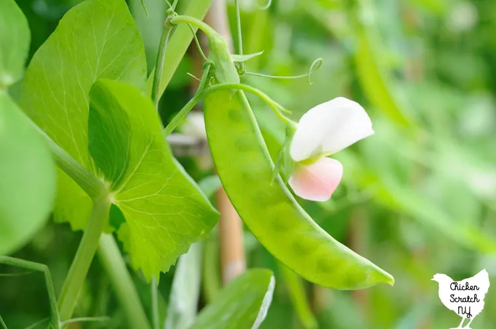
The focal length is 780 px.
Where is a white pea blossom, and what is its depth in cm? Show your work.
Location: (324, 143)
Edge pixels: (300, 196), (348, 100)
Apparent size = sqrt((348 - 300)^2 + (196 - 100)^2) = 107 px
Physical size: about 2.9 cm
Distance from the camera = focal length * physical size / apparent size = 780 * 2.9 / 107 = 21.1 cm
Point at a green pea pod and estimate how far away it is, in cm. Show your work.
Location: (275, 200)
Edge pixels: (204, 101), (344, 287)
Apparent size = sqrt((344 - 204)^2 + (287 - 101)^2) = 233 px
Physical size: about 6.7 cm
Distance from the camera = focal length * physical size / apparent size = 780 * 6.7 / 233 = 22.4 cm
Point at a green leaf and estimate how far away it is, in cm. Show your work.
Location: (145, 179)
Edge pixels: (104, 80), (177, 256)
Apparent size = sqrt((177 - 104)^2 + (256 - 80)^2) = 191 px
Physical size: about 5.5 cm
Distance from the camera = focal length * physical size / apparent size = 780 * 5.5 / 191 = 22.5 cm
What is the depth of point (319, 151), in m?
0.21
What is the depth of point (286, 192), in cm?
22.3
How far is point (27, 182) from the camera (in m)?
0.17
